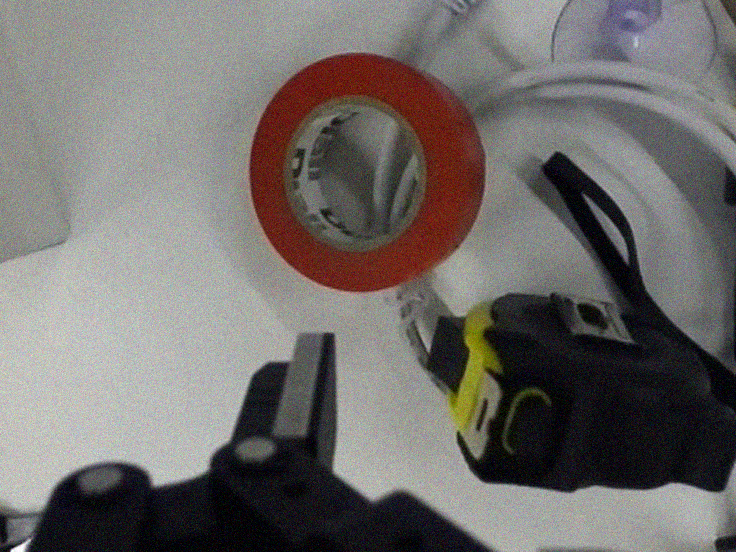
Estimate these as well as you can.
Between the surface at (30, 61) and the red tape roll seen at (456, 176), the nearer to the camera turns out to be the red tape roll seen at (456, 176).
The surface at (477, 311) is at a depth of 9.2 in.
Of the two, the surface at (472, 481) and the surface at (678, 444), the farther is the surface at (472, 481).
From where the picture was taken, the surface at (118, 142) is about 10.6 in away.
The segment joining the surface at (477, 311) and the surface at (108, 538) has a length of 5.8 in.
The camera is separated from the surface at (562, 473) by 7.7 in.
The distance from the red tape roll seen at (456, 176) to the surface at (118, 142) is 4.4 in.
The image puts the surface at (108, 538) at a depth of 3.9 in.
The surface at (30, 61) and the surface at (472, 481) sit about 7.7 in from each other.
